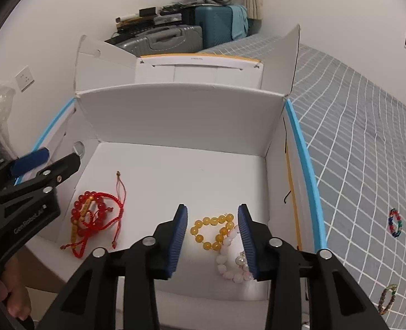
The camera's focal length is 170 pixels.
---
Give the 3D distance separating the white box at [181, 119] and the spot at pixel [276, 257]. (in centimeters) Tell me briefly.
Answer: I'd say 22.2 centimetres.
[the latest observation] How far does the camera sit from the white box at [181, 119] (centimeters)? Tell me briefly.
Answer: The camera is 24.7 centimetres from the white box at [181, 119].
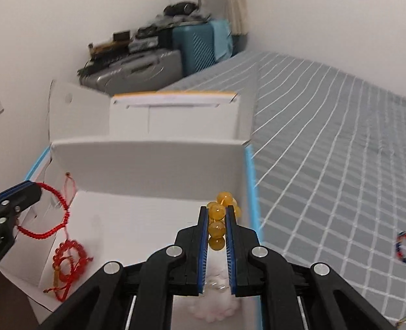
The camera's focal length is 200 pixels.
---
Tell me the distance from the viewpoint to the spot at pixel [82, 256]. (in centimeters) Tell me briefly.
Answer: The spot at pixel [82, 256] sits about 25.0 centimetres away.
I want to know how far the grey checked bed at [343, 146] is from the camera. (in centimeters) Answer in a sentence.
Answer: The camera is 45.1 centimetres from the grey checked bed at [343, 146].
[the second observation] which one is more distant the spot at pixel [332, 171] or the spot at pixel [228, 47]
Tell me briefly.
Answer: The farther one is the spot at pixel [228, 47].
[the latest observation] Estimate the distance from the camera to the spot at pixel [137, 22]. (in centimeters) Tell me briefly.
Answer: Roughly 81.2 centimetres from the viewpoint.
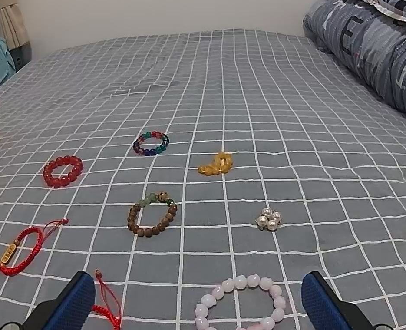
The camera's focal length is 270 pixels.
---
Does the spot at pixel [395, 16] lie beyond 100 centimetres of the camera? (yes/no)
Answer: no
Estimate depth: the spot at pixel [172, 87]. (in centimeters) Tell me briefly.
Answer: I'd say 71.3 centimetres.
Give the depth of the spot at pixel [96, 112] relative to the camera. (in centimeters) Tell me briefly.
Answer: 59.4 centimetres or so.
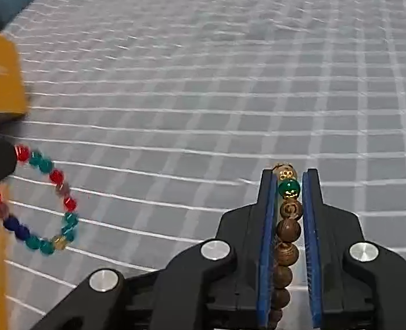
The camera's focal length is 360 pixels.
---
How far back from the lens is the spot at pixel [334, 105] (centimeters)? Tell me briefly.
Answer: Roughly 40.7 centimetres from the viewpoint.
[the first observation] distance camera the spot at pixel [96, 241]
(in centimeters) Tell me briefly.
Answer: It's 19.8 centimetres away.
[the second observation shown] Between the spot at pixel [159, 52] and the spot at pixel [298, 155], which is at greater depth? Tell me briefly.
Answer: My answer is the spot at pixel [159, 52].
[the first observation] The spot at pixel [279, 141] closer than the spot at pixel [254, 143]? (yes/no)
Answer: yes
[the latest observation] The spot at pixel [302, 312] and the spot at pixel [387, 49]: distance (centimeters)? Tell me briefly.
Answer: I get 41.7 centimetres.
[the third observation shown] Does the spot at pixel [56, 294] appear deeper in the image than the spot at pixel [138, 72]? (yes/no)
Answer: no
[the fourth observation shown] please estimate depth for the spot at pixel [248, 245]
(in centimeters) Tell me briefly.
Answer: Approximately 8.4 centimetres.
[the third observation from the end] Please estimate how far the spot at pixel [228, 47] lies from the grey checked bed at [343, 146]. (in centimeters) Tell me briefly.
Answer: Roughly 89.1 centimetres in a straight line.
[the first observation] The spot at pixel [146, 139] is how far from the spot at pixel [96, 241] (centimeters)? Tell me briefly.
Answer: 19.1 centimetres
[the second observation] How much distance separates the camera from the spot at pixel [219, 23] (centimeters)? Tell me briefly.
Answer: Close to 90.9 centimetres.
